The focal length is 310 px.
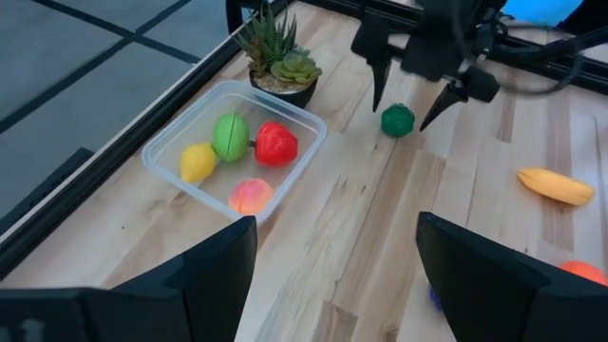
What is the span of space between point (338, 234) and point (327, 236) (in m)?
0.01

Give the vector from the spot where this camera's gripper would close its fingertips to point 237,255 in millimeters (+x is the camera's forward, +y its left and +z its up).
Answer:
(-24, 29, -3)

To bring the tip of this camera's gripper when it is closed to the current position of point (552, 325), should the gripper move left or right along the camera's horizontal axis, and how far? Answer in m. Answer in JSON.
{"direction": "right", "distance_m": 0.032}

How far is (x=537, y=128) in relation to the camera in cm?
51.0

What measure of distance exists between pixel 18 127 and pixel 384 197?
6.348 ft

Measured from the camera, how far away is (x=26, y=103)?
5.361 feet

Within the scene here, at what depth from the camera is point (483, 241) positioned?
0.08 metres

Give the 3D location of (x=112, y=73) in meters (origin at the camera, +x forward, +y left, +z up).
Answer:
(1.805, 1.150, 0.597)

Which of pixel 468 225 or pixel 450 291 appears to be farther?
pixel 468 225

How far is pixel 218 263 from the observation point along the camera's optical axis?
74mm

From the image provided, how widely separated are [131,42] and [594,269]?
2409mm

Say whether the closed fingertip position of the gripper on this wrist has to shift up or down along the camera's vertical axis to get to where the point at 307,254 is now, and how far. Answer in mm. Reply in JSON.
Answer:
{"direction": "down", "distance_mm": 75}

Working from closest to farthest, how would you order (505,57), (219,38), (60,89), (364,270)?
(364,270) → (505,57) → (60,89) → (219,38)

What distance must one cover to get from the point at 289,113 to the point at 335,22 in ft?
1.17

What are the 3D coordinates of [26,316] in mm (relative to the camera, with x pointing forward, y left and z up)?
(37, 34, -17)

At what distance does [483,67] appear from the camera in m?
0.60

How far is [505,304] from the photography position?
6.3 centimetres

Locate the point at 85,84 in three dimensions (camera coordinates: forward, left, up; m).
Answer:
(1.739, 1.267, 0.516)

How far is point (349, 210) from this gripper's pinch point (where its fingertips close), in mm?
296

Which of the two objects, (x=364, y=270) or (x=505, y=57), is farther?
(x=505, y=57)

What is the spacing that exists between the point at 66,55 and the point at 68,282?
215.0 centimetres

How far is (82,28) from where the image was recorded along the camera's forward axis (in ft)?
6.74

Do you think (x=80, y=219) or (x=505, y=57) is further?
(x=505, y=57)

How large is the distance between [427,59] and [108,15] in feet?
8.41

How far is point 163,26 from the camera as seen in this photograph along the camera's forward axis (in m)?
2.12

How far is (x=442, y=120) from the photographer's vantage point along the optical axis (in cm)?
50.7

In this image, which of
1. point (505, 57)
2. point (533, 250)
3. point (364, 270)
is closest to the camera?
point (364, 270)
